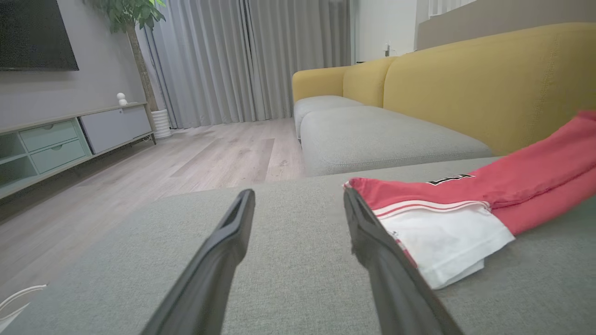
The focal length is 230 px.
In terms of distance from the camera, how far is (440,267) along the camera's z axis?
21.6 centimetres

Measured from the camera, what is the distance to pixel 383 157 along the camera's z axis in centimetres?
65.8

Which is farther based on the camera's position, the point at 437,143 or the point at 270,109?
the point at 270,109

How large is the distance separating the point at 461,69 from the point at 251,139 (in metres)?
2.003

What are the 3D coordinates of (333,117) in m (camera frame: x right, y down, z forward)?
(0.187, -0.318, 1.189)

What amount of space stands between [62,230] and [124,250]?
124.1cm

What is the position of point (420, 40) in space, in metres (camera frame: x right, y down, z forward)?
(0.896, -1.008, 1.625)

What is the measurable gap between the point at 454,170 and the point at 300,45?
3.513 metres

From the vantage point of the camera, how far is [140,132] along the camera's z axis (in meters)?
2.434

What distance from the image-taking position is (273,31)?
3264 millimetres

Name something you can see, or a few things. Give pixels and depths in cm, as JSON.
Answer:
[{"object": "mustard-yellow upholstered sofa", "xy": [465, 83], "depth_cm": 84.4}, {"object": "broad grey woven-fabric cushion", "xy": [288, 279], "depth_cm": 23.4}, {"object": "pale low cabinet", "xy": [56, 140], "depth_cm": 151.6}, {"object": "long folded red fabric garment", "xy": [535, 172], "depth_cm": 28.8}]

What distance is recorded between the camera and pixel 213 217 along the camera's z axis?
364 mm

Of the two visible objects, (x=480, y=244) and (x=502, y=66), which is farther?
(x=502, y=66)

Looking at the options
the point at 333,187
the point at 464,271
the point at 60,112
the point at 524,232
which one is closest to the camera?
the point at 464,271

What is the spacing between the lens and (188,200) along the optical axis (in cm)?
44.6

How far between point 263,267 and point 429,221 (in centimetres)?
19.3

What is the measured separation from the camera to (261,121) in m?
3.490

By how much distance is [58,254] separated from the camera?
91.9 centimetres
